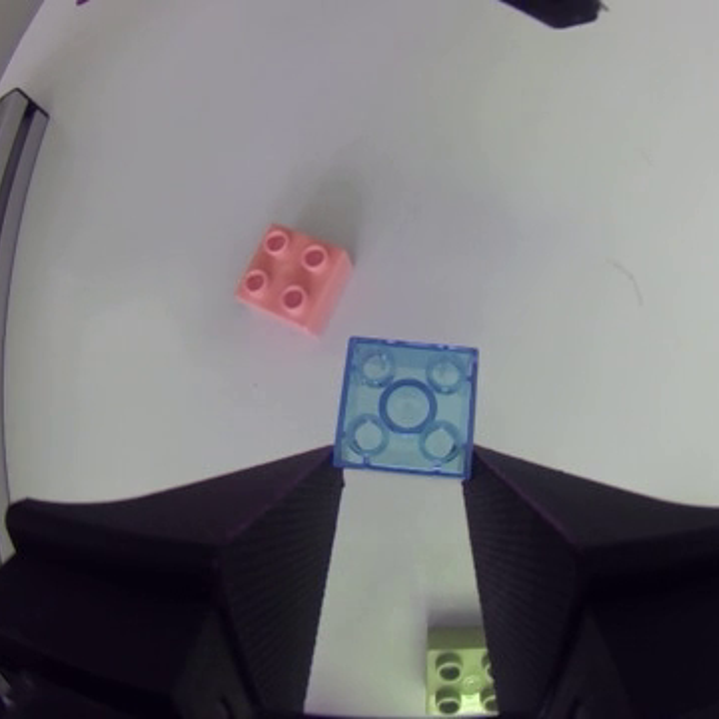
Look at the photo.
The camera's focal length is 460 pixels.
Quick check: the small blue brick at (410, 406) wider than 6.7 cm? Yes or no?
no
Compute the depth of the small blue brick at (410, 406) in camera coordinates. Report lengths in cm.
10.1
